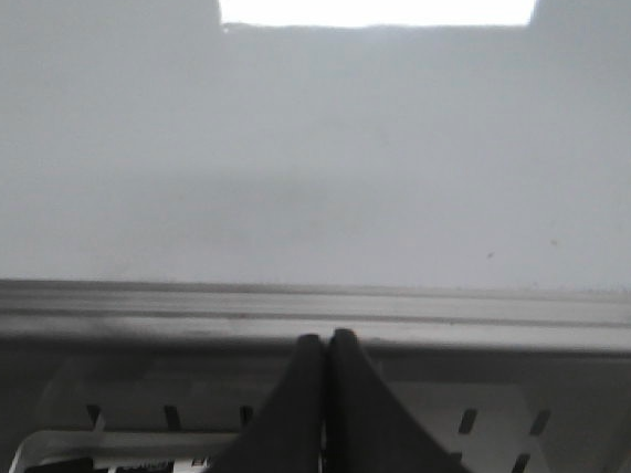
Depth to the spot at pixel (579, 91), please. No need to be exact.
Its depth is about 198 millimeters.
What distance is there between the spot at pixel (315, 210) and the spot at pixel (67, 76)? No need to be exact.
Best guess: 103 millimeters.
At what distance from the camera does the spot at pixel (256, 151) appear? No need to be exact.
It's roughly 199 millimeters from the lens.
